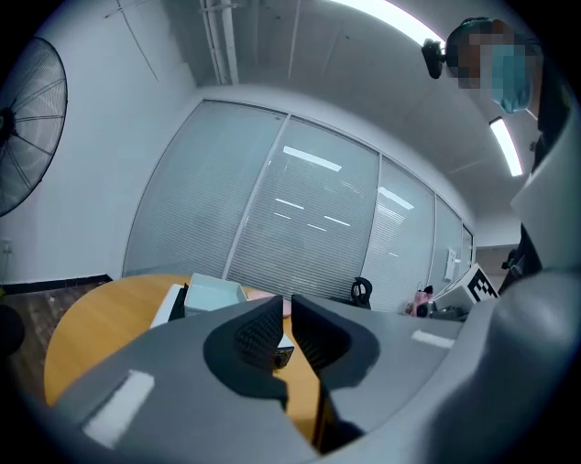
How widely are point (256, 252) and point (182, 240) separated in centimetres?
62.7

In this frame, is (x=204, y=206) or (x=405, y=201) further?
(x=405, y=201)

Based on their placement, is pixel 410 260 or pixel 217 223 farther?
pixel 410 260

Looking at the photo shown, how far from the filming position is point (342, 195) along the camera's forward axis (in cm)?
116.3

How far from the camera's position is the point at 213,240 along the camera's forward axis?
0.999m

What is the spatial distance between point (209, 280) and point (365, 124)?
2.176 m

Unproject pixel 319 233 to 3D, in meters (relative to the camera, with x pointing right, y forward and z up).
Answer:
(0.232, 1.095, -0.015)

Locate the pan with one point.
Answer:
(210,295)

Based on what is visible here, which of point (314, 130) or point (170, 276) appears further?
point (314, 130)

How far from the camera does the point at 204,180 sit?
3.407 feet

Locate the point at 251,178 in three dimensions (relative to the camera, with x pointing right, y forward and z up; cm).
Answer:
(-32.5, 108.8, 44.4)

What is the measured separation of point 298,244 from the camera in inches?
41.95

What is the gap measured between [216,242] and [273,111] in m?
1.468

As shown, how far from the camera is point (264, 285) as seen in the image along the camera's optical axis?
3.289 feet

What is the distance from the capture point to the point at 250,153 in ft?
3.658

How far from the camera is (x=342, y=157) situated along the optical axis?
122.1 cm

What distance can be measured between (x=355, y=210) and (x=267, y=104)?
1.493 m

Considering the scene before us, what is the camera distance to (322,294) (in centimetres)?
104.0
